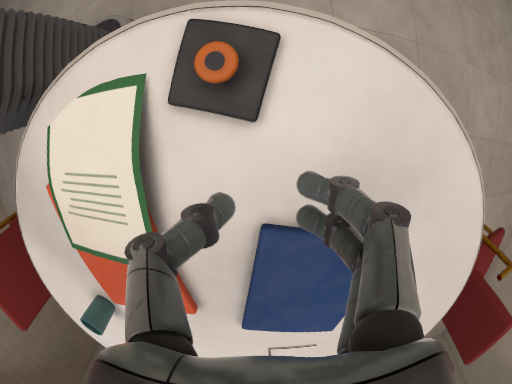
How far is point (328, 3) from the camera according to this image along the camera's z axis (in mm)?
653

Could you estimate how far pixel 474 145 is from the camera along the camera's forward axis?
86.2 centimetres

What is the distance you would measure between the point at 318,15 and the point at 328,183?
0.643 ft

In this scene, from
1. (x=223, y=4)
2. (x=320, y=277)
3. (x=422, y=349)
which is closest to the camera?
(x=422, y=349)

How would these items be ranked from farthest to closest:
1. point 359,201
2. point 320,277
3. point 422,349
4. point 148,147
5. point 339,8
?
1. point 339,8
2. point 320,277
3. point 148,147
4. point 359,201
5. point 422,349

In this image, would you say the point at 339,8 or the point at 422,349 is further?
the point at 339,8

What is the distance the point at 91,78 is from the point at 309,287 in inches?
17.15

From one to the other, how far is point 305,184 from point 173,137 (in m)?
0.173

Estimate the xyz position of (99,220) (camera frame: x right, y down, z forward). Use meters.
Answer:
(-0.236, 0.043, 0.251)

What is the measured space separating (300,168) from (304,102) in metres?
0.074

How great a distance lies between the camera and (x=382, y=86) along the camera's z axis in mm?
185

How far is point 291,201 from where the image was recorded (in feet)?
0.818

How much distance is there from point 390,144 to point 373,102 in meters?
0.056

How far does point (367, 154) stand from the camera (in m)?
0.220

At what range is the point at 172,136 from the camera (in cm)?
22.0

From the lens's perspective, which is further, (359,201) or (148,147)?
(148,147)

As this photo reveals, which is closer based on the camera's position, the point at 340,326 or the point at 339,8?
the point at 340,326

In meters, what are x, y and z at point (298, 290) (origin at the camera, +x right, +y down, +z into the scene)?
(0.066, 0.153, 0.296)

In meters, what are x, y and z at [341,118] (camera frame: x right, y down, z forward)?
(0.093, -0.080, 0.205)

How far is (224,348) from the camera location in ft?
1.439

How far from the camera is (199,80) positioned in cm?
18.4

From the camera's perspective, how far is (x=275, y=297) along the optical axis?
30.4 cm

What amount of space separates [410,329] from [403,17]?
1343 millimetres
